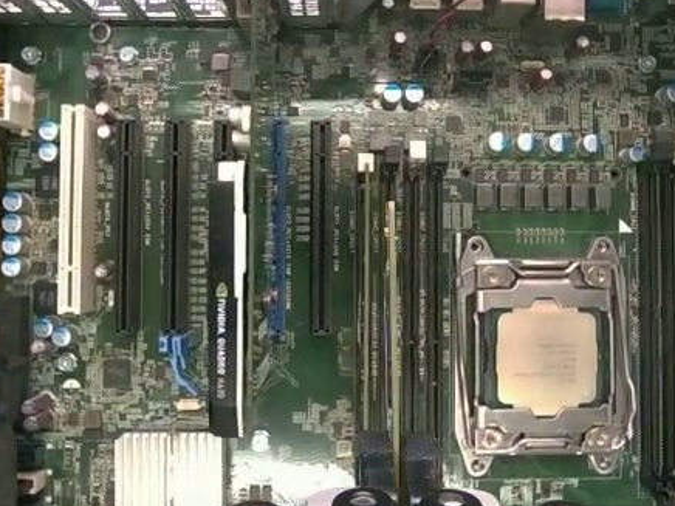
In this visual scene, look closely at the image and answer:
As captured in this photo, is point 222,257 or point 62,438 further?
point 62,438

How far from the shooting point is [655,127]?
266 millimetres

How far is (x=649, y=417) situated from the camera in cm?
26.4

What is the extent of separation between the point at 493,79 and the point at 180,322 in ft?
0.561

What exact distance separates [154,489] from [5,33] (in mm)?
203

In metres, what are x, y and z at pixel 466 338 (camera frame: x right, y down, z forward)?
(0.056, 0.036, 0.264)

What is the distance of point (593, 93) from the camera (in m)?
0.266

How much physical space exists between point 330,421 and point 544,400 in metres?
0.091

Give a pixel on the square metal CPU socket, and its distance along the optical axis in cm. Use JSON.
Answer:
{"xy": [544, 362], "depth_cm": 26.0}

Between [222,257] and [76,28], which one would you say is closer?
[222,257]

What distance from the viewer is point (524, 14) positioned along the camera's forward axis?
248mm

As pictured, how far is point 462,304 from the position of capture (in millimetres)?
264

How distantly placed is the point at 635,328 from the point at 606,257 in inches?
1.34

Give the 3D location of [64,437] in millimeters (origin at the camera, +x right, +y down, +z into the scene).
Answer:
(-116, 78, 267)

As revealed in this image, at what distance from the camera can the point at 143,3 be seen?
0.243 meters

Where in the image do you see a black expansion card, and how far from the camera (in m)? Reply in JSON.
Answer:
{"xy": [226, 308], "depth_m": 0.197}

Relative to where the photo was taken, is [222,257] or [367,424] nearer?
[222,257]

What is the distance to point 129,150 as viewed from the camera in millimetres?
256

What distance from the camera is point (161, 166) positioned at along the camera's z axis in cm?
26.5

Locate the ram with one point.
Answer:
(394, 308)
